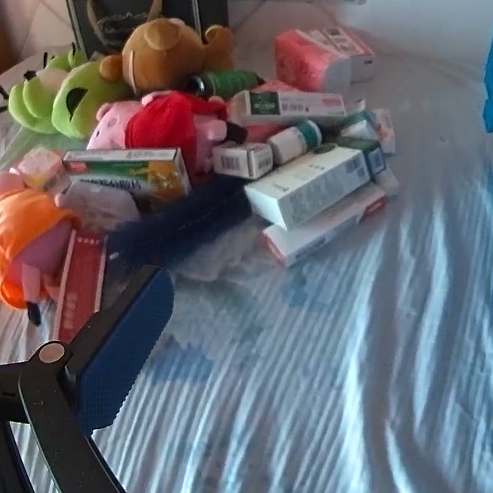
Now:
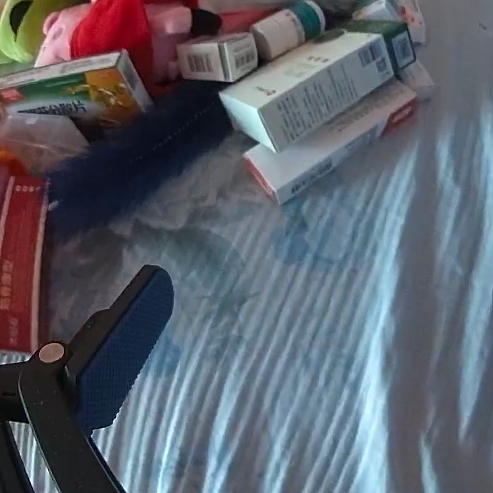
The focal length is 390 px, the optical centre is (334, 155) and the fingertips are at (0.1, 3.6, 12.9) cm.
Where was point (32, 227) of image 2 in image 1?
[93, 271]
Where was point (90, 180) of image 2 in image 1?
[142, 240]
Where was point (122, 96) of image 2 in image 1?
[174, 181]
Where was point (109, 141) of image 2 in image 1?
[156, 213]
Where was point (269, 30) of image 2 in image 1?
[281, 142]
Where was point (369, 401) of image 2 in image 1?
[349, 398]
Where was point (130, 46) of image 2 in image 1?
[180, 145]
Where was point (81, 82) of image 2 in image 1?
[143, 167]
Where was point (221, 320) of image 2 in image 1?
[244, 343]
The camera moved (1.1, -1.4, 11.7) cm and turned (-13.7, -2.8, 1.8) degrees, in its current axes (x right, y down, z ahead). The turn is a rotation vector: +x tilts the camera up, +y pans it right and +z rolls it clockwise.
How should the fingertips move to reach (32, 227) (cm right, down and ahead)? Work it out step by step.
In image 1: (93, 271)
Lens distortion: too large to triangulate
Depth by eye ≈ 21.3 cm
Right of the camera ≈ -21.6 cm
Down from the camera ≈ 5.2 cm
From the fingertips = (right, down, depth) - fingertips = (-21.6, 5.2, 21.3) - (0.1, 3.6, 12.9) = (-21.7, 1.6, 8.4) cm
Between the fingers? no
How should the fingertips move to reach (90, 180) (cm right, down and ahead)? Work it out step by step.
In image 1: (142, 240)
Lens distortion: too large to triangulate
Depth by eye ≈ 24.1 cm
Right of the camera ≈ -17.6 cm
Down from the camera ≈ 1.8 cm
From the fingertips = (right, down, depth) - fingertips = (-17.6, 1.8, 24.1) - (0.1, 3.6, 12.9) = (-17.7, -1.8, 11.2) cm
Between the fingers? no
